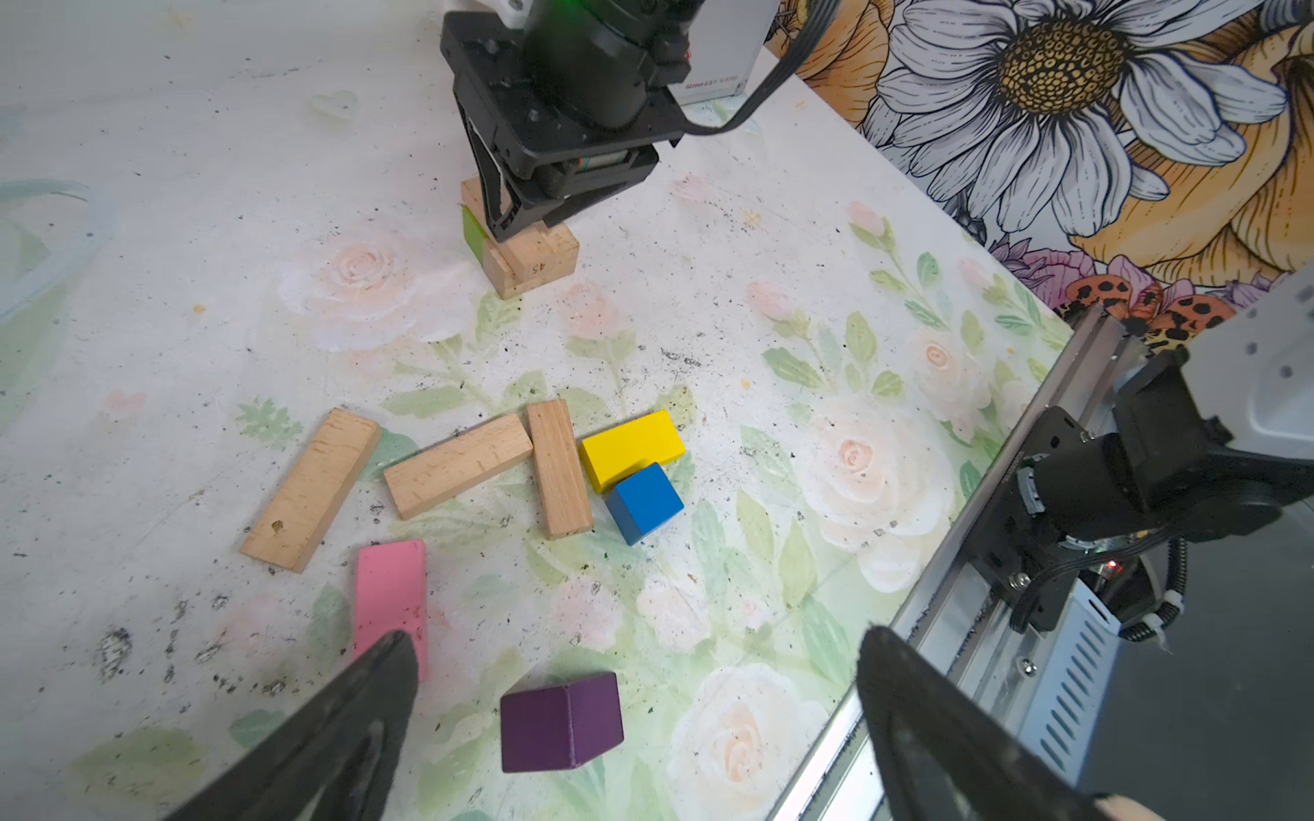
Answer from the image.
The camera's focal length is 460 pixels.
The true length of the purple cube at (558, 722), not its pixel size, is 5.6 cm.
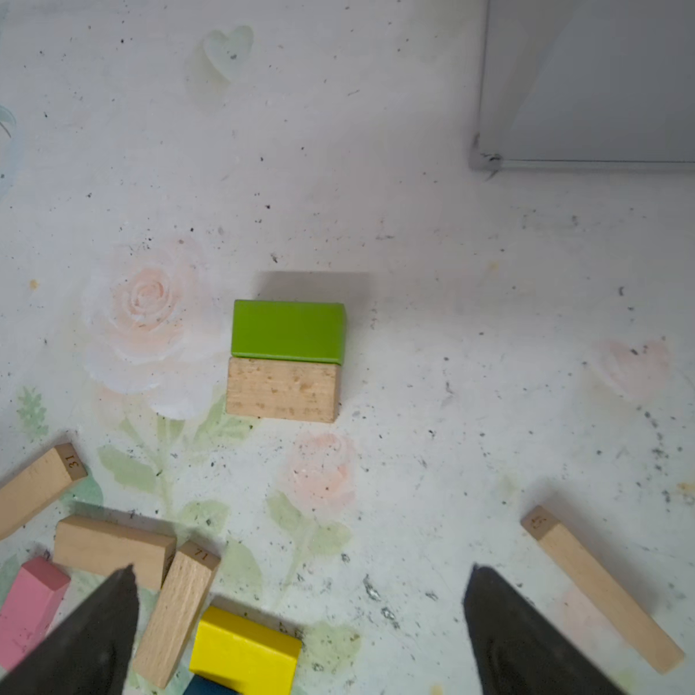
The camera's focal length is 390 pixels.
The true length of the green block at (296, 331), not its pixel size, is 6.1 cm.
